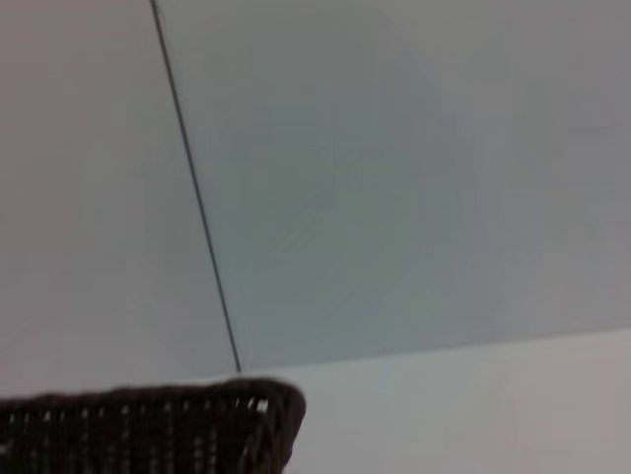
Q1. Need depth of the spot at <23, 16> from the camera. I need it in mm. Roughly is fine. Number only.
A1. 482

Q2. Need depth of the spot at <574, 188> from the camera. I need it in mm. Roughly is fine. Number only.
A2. 507

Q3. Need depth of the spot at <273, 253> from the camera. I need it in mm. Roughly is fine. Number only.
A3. 547

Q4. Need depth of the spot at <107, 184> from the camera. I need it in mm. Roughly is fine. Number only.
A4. 526

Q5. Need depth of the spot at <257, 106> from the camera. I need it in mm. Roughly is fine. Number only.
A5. 506

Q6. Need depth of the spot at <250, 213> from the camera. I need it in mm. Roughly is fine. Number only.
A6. 536

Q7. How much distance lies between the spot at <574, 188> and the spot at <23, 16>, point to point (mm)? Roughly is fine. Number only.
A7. 472

